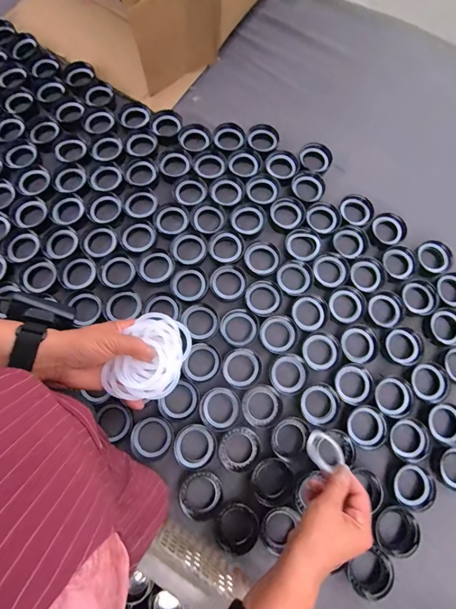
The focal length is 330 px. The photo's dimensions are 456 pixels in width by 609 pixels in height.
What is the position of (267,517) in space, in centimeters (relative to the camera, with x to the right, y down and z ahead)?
(6.4, 34.0, 52.4)

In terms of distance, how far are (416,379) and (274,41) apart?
0.93 m

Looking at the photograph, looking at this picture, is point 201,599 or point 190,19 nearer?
point 201,599

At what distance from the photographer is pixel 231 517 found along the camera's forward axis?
0.52m

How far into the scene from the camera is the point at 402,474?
0.57m

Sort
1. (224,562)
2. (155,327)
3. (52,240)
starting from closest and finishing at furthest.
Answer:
(155,327) → (224,562) → (52,240)

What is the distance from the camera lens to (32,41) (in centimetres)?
81.5

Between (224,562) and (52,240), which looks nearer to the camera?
(224,562)

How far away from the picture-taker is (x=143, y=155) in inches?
27.88

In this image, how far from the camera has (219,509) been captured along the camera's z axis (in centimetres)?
52.4

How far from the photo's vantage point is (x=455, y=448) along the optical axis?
0.56 m

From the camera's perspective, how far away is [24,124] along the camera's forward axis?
73.0cm

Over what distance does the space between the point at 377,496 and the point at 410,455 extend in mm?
90

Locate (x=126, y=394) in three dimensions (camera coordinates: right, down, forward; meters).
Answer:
(-0.119, 0.106, 0.385)

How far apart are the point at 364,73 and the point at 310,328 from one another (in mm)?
894

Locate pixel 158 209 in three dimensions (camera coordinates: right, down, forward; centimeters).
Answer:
(-13.5, -18.5, 64.2)

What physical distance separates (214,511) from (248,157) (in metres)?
0.67

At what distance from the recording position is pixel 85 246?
633 millimetres

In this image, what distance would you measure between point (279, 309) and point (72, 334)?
36.2cm

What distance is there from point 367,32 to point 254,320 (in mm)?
945

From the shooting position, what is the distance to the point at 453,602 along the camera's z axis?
532mm

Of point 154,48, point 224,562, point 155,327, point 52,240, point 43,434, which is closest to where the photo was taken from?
point 43,434

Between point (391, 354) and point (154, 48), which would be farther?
point (154, 48)
